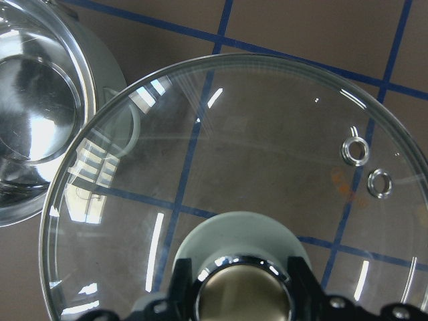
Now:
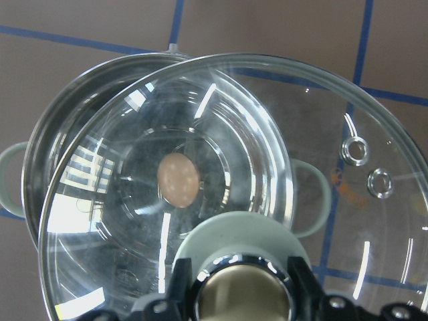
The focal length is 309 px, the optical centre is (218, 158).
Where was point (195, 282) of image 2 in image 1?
moved
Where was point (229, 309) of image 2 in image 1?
moved
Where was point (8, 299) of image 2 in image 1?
out of view
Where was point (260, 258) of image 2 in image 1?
moved
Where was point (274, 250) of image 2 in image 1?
moved
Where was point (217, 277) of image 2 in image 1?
moved
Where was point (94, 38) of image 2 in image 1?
out of view
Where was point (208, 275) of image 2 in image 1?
moved
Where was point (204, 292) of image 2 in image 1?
moved
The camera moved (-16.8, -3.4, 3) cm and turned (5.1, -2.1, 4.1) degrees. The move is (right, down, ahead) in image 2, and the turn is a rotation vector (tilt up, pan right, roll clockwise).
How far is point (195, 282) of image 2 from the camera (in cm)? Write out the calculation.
Same point in image 1: it moved, so can't triangulate
Estimated depth ≈ 13.6 cm
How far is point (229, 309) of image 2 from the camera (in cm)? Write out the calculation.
Same point in image 1: it moved, so can't triangulate
Estimated depth ≈ 12.9 cm
